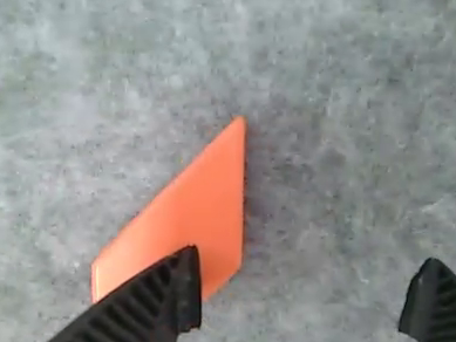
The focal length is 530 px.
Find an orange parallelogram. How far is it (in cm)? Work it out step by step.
Pixel: (183, 210)
Edge pixels: (154, 196), (232, 274)
Apparent size = √((232 - 154)² + (274 - 196)²) = 110 px
True size ≈ 2.6 cm
Depth = focal length · true size / apparent size = 530 · 2.6 / 110 = 12.5 cm
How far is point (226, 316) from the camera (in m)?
0.133
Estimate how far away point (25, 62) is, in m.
0.126
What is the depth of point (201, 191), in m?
0.122
